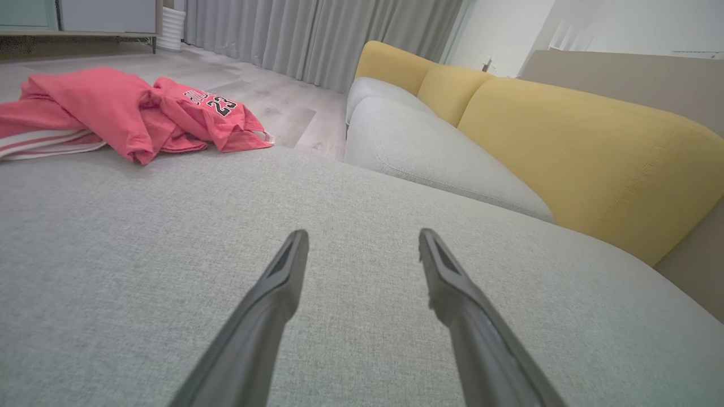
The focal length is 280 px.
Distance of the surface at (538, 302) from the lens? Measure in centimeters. ~28 cm
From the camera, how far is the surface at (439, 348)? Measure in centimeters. ~20 cm
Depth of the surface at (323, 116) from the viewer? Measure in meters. ~2.24 m
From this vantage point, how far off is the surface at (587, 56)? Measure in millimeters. ~1223 mm
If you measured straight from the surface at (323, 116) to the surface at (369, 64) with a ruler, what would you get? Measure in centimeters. ~83 cm
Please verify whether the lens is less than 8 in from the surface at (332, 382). Yes
